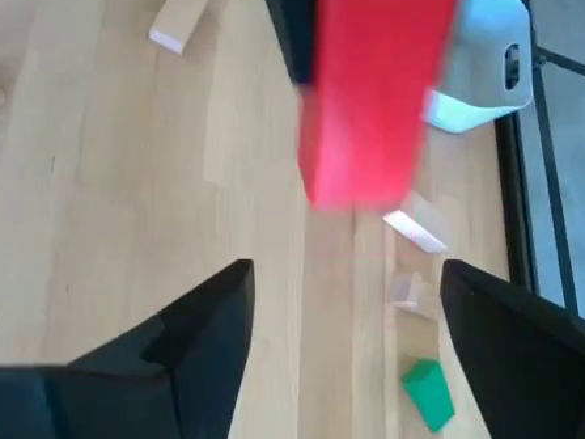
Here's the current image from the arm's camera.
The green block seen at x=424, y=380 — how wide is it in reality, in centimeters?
3.3 cm or so.
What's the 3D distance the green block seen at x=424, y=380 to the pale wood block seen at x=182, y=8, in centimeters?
39.3 cm
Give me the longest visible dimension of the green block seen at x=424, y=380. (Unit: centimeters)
Best guess, 5.7 cm.
